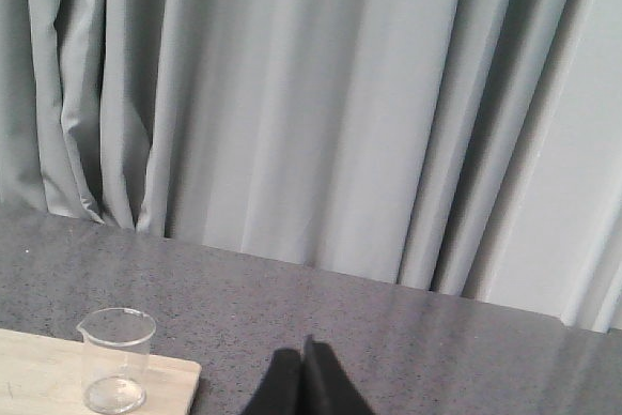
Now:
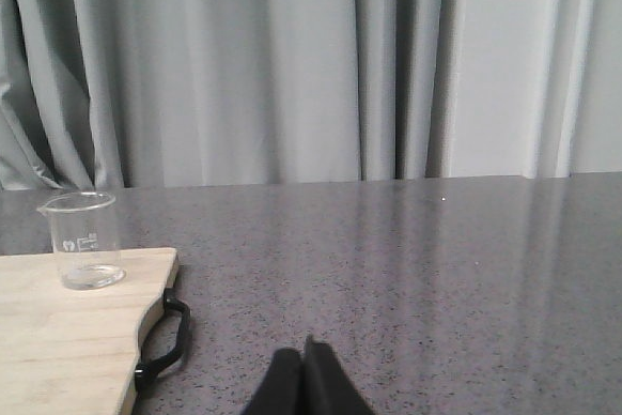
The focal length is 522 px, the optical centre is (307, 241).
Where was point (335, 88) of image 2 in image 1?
[392, 192]
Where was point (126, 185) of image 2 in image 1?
[166, 234]
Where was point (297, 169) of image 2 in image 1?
[336, 257]
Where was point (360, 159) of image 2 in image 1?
[400, 263]
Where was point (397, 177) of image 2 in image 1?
[432, 288]
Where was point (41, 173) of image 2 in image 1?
[87, 206]
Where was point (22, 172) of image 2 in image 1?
[70, 200]
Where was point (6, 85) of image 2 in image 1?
[75, 120]
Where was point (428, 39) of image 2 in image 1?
[497, 166]
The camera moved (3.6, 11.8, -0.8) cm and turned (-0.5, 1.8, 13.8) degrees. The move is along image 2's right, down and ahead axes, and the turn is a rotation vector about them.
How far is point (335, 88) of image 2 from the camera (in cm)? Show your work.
In image 1: (392, 192)
Lens distortion: small
Without the rotation = (392, 192) rotated by (0.5, -1.8, -13.8) degrees = (361, 171)
Disparity in y = 171 - 88 = 83 px
Pixels from centre = 171 - 241 = -70 px
Depth = (focal length * move down - pixels from centre * move ahead) / disparity = (522 * 11.8 - (-70) * (-0.8)) / 83 = (6159.6 - 56) / 83 = 6103.6 / 83 = 73.5 cm
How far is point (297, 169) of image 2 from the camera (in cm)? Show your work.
In image 1: (336, 257)
Lens distortion: small
Without the rotation = (336, 257) rotated by (0.5, -1.8, -13.8) degrees = (322, 247)
Disparity in y = 247 - 169 = 78 px
Pixels from centre = 247 - 241 = 6 px
Depth = (focal length * move down - pixels from centre * move ahead) / disparity = (522 * 11.8 - 6 * (-0.8)) / 78 = (6159.6 - (-4.8)) / 78 = 6164.4 / 78 = 79.0 cm
